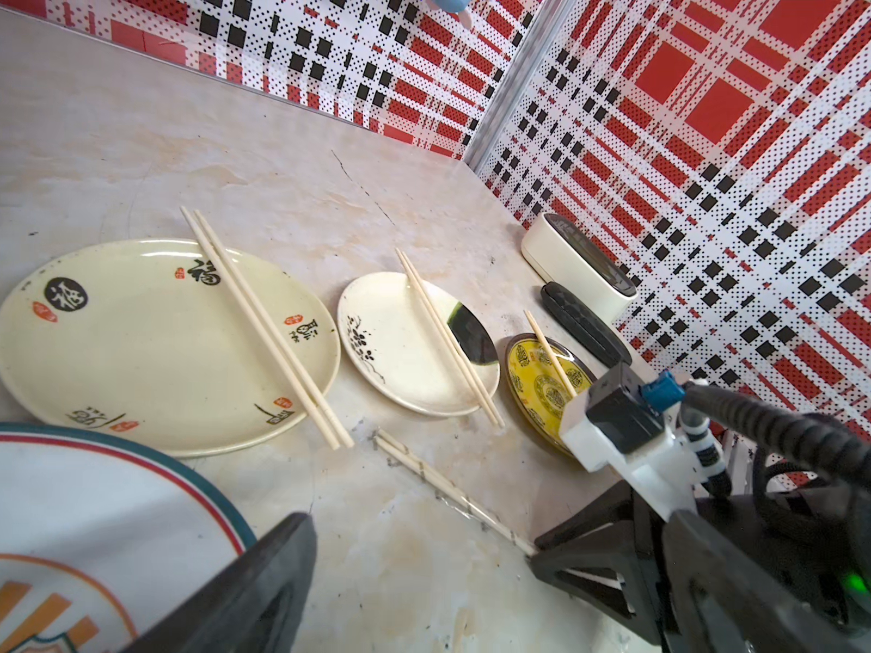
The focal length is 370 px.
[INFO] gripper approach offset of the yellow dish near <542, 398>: 24 centimetres.
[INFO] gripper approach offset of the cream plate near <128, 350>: 11 centimetres.
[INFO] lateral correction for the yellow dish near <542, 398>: Right.
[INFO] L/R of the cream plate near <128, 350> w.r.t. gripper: Left.
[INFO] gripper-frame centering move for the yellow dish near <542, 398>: Right 6 centimetres, then down 15 centimetres.
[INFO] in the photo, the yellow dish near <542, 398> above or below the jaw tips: Above.
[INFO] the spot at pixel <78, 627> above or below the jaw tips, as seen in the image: Below.
